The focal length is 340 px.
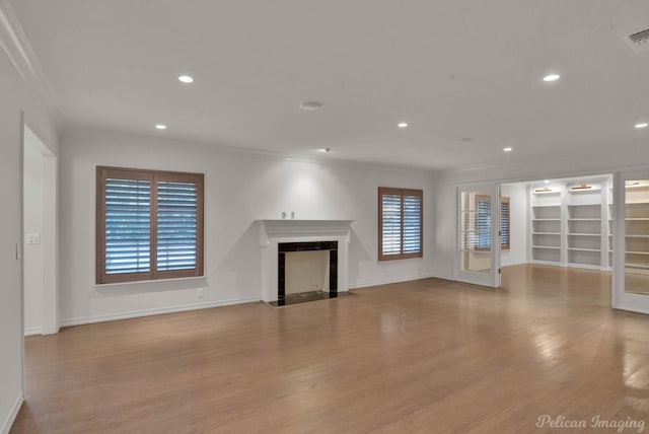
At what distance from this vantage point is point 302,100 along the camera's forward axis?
3.39 metres

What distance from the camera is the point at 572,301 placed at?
229 inches

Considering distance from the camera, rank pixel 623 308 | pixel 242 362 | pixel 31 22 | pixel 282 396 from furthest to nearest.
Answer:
pixel 623 308 > pixel 242 362 > pixel 282 396 > pixel 31 22

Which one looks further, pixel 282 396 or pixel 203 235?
pixel 203 235

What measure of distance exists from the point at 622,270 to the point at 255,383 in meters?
5.75

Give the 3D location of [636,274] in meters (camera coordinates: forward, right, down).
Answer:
(5.17, 4.68, 0.86)

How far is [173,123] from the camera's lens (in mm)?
4172

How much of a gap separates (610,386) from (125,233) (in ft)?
18.1

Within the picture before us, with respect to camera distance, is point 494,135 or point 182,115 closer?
point 182,115

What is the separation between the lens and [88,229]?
178 inches

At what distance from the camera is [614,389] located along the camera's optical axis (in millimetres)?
2756

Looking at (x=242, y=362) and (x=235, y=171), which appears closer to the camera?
(x=242, y=362)

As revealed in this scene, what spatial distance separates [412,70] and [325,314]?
3525mm

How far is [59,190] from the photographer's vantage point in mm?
4367

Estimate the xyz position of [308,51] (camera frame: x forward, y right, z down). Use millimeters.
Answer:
(2391, -109, -1152)

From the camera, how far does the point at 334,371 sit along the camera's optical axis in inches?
122

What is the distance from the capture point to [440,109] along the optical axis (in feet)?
11.8

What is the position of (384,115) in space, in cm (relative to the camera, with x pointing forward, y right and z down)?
(382, 67, -113)

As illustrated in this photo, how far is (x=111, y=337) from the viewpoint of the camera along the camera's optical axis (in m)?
4.03

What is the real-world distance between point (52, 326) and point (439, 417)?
4.41m

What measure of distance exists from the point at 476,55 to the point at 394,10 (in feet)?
2.79

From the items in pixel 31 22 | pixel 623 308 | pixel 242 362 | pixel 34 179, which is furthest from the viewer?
pixel 623 308

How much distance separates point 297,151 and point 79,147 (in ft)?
10.0
